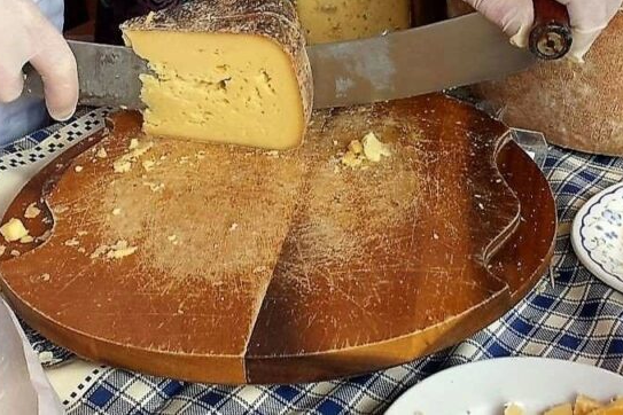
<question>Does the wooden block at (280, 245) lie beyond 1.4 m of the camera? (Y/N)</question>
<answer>N</answer>
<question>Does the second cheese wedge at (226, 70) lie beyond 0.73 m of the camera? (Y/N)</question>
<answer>Y</answer>
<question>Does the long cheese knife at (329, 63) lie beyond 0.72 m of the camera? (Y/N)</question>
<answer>Y</answer>
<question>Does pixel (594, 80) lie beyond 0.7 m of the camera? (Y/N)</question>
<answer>Y</answer>
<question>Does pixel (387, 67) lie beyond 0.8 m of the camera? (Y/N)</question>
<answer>Y</answer>
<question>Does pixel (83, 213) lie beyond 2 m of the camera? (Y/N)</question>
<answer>N</answer>
